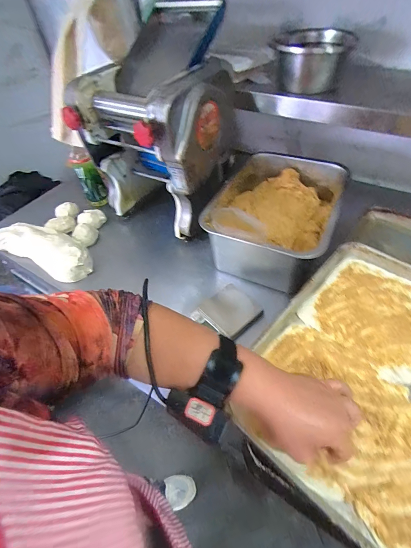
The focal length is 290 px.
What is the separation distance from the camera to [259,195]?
75.4cm

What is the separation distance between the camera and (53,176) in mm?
1563

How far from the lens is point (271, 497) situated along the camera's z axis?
1.043 meters

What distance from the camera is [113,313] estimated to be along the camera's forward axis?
12.16 inches

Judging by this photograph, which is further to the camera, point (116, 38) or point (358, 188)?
point (358, 188)

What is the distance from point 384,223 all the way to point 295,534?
1053 millimetres

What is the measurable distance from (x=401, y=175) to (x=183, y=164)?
0.694m

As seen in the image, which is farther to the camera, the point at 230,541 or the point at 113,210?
the point at 230,541

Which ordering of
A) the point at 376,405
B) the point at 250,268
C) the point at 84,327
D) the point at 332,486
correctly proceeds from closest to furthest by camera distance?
the point at 84,327 → the point at 332,486 → the point at 376,405 → the point at 250,268

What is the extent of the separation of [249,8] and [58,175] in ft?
3.958

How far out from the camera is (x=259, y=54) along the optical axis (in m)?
0.713

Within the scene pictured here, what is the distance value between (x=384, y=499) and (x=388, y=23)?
95.7 cm

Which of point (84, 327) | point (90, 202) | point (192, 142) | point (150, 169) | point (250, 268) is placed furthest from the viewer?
point (90, 202)

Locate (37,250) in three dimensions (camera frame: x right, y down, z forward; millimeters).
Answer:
(-446, -63, 769)

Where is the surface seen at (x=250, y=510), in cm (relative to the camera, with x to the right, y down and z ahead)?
(16.3, 85.4, 104.3)

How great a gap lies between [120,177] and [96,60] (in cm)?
26.8

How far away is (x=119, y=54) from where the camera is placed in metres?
0.802

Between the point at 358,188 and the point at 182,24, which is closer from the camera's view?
the point at 182,24

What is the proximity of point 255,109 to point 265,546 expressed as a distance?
137.6 cm

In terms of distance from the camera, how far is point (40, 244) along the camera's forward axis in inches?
30.07

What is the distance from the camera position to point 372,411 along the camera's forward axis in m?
0.385

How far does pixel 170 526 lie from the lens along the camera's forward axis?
1.324 feet

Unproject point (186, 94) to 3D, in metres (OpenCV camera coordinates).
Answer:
(-0.036, -0.342, 0.550)
